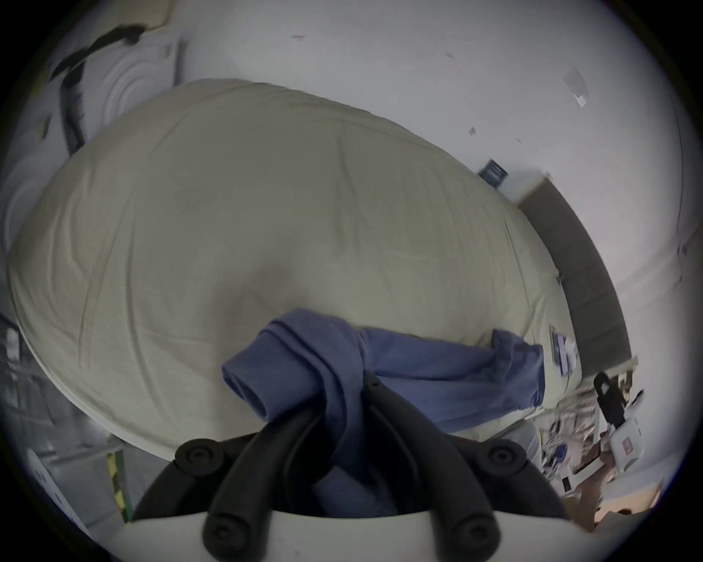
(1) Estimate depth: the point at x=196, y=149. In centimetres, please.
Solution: I'd estimate 28.4 centimetres.
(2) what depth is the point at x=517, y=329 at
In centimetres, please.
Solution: 41.0 centimetres, roughly.
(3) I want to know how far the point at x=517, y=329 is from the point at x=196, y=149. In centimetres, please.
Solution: Straight line: 83.8 centimetres.
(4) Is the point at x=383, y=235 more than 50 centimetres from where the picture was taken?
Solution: no
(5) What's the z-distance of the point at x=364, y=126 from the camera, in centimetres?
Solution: Around 59.5 centimetres.
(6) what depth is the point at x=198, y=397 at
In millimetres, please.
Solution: Estimated at 154 millimetres.
